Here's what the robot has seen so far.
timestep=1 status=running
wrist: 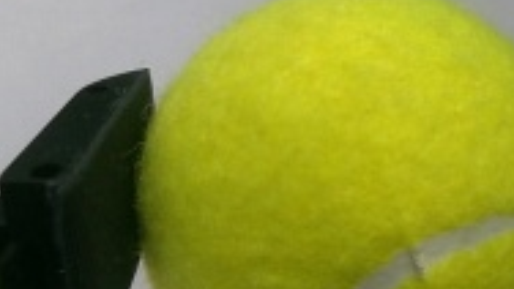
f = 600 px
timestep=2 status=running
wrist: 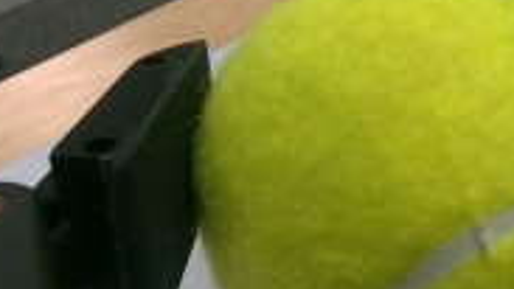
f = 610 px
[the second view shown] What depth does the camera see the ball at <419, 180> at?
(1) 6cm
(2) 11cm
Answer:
1
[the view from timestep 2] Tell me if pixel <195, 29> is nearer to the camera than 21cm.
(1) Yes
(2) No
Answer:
2
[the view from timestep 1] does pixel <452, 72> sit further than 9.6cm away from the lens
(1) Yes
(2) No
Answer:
2
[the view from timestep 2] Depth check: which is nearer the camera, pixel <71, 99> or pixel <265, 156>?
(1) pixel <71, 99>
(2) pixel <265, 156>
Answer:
2
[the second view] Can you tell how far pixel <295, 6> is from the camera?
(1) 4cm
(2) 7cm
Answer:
2
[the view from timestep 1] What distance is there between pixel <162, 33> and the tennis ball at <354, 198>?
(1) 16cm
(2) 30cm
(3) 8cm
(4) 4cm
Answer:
2
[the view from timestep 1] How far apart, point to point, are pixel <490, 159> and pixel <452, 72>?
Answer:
1cm
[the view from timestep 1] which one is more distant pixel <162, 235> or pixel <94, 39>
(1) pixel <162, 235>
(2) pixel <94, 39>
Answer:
2
